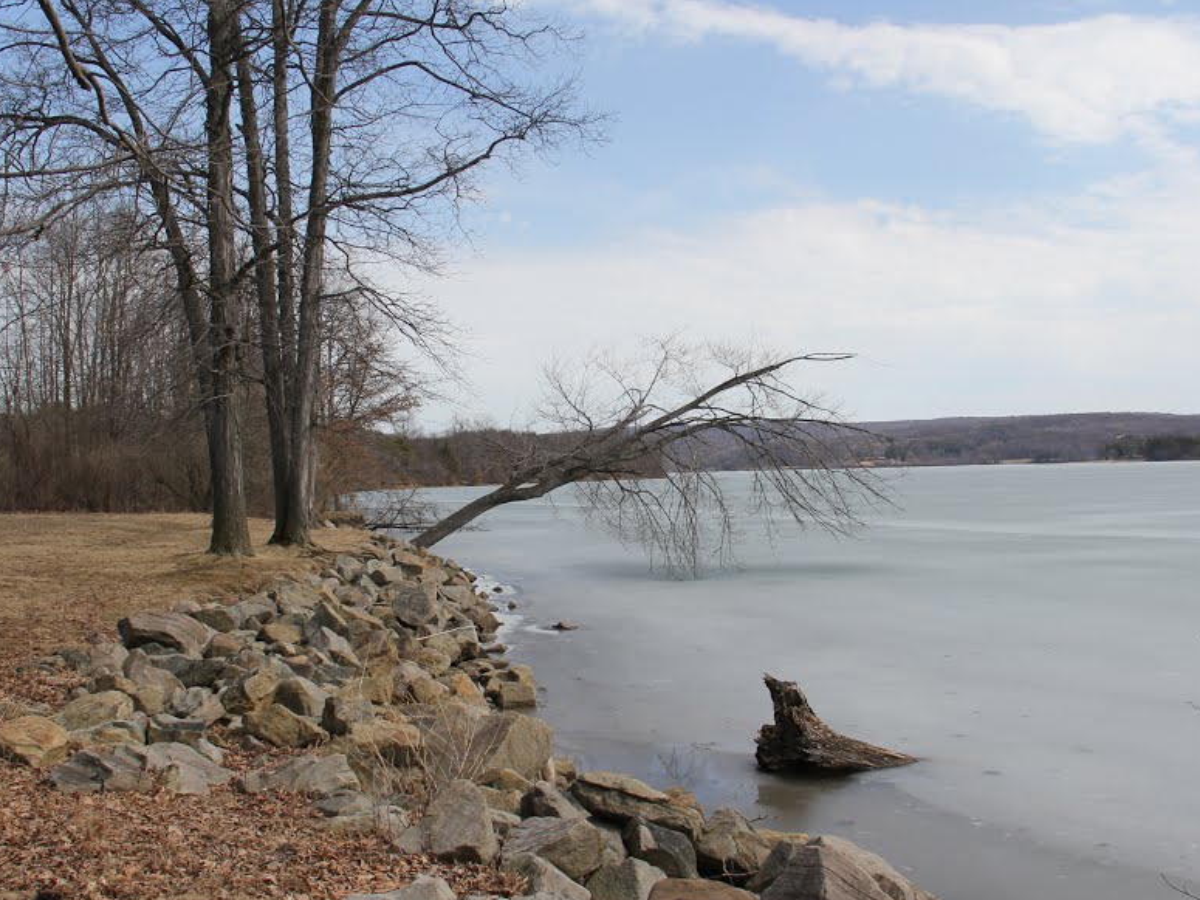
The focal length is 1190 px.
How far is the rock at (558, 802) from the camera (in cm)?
681.6
